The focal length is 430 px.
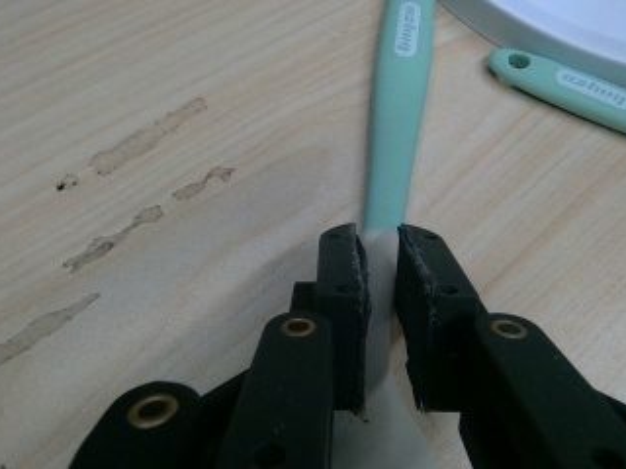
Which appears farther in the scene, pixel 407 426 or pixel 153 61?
pixel 153 61

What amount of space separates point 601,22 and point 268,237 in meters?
0.131

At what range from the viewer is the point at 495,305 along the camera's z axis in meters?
0.111

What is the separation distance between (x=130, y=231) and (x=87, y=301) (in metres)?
0.021

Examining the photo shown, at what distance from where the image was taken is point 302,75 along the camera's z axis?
0.141 m

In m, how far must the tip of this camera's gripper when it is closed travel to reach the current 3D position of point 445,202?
0.029

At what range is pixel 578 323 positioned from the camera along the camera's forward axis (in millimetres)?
108

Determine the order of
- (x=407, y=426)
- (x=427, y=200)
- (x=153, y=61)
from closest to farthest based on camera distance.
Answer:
(x=407, y=426) → (x=427, y=200) → (x=153, y=61)

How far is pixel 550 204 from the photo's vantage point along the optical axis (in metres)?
0.121

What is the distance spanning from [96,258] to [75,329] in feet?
0.062

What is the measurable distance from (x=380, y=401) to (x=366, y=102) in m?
0.092

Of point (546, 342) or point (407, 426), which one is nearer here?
point (546, 342)

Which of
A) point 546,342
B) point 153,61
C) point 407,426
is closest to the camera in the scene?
point 546,342

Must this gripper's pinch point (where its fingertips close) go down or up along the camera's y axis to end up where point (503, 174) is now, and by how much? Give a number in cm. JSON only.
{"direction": "up", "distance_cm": 2.6}

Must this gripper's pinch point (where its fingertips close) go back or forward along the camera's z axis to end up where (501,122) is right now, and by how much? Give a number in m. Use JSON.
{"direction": "forward", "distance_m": 0.020}

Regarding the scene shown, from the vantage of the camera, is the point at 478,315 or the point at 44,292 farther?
the point at 44,292

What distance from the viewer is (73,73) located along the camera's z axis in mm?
144

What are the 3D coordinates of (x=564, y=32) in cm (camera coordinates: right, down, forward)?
(8.2, -6.6, 13.2)

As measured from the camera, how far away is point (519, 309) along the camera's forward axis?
0.361 ft

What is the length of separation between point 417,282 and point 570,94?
94mm

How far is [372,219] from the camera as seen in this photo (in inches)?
3.93

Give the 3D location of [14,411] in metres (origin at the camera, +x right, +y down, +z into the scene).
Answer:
(-0.071, 0.042, 0.105)

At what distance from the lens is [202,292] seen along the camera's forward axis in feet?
0.376

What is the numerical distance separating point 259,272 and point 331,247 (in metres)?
0.034

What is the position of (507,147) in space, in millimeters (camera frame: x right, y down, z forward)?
(61, -27, 129)

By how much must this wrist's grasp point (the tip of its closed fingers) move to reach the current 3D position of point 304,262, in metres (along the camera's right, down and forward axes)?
(-0.019, 0.000, 0.004)

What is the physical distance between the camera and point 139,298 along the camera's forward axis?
0.376ft
